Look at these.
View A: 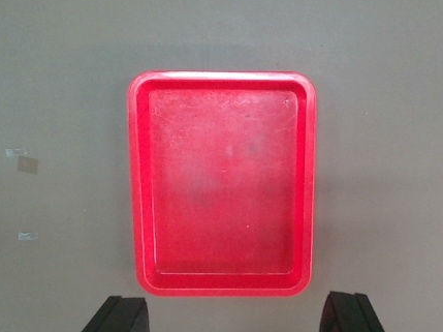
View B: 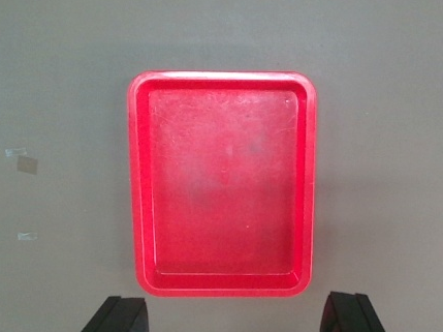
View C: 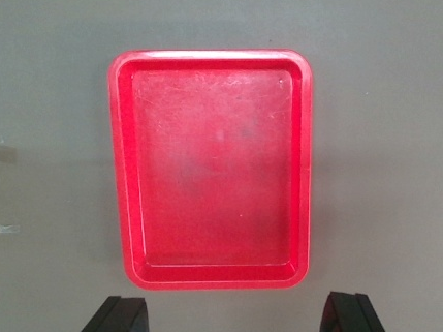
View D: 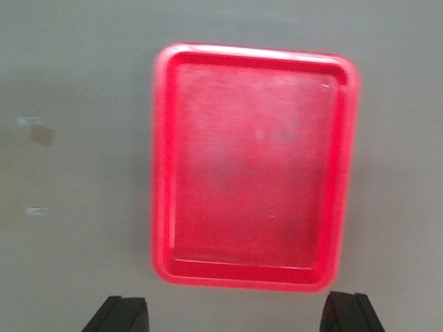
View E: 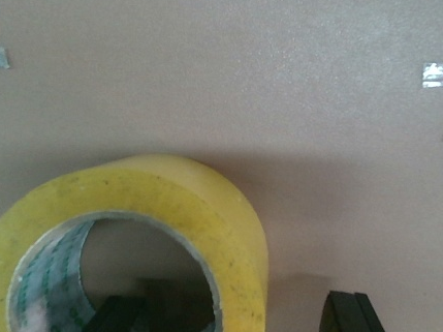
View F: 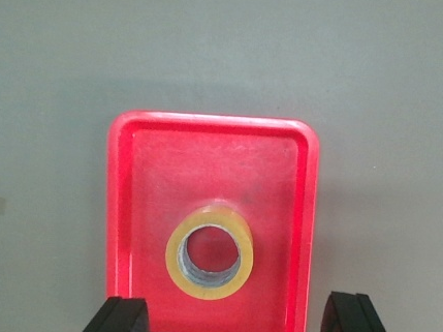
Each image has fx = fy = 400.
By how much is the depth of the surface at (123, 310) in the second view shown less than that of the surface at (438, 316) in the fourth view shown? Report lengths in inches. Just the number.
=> 15.3
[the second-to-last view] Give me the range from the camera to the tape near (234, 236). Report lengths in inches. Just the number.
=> 5.2
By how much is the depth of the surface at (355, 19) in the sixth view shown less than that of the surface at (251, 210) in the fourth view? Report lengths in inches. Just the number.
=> 3.2
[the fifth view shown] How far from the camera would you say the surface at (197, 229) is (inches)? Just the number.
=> 5.2
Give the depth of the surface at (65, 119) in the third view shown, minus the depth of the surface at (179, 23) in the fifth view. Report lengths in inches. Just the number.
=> 16.0
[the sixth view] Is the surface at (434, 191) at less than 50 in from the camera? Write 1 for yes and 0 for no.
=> 1
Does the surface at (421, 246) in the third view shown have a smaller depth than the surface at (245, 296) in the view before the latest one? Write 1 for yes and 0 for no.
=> 0
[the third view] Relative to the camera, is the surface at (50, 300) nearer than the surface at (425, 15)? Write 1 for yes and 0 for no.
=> 0
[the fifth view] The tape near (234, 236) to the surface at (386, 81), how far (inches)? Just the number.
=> 3.7
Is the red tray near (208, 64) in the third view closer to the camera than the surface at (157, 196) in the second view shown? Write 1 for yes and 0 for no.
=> 1
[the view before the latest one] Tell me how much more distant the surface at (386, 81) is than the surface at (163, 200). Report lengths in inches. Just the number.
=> 1.4
